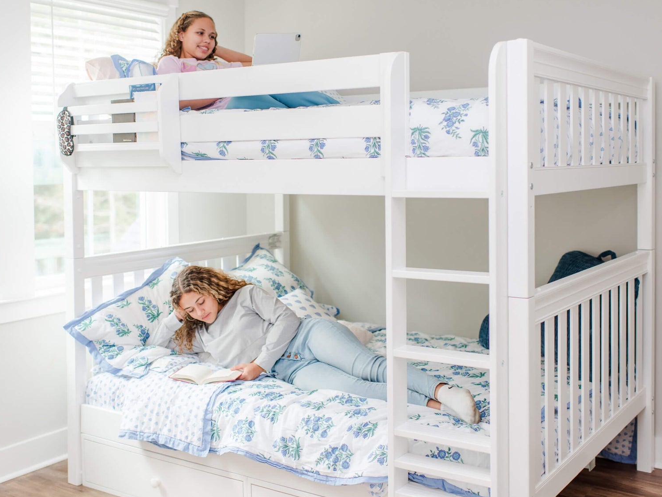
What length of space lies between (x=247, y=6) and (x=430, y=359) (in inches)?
106

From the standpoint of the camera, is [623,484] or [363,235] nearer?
[623,484]

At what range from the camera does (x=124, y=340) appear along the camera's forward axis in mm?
2791

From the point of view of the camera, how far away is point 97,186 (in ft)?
8.99

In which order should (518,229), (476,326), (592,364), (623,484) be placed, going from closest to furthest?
(518,229) < (592,364) < (623,484) < (476,326)

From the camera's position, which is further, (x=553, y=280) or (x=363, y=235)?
(x=363, y=235)

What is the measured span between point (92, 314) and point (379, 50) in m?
1.82

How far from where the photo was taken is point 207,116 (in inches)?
91.6

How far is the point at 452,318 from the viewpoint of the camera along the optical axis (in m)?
3.42

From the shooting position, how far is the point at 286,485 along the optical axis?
7.59ft

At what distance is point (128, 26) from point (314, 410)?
2.06m

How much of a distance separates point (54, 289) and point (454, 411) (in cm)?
184

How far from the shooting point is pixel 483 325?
300 cm

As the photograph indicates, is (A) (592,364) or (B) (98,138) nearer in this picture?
(A) (592,364)

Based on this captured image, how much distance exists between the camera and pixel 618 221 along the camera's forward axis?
2990 millimetres

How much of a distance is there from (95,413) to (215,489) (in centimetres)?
62

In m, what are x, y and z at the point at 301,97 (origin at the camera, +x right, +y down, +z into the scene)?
(-0.09, -0.47, 2.26)

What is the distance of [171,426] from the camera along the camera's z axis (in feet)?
8.04

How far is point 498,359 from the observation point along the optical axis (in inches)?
73.1

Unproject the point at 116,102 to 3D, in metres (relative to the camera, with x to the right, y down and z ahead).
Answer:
(-0.76, -0.52, 2.55)

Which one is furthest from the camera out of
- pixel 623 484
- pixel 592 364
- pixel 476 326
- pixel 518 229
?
pixel 476 326

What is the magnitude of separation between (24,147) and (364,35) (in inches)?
65.7

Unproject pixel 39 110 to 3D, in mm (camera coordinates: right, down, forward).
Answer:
(-1214, -574, 2978)
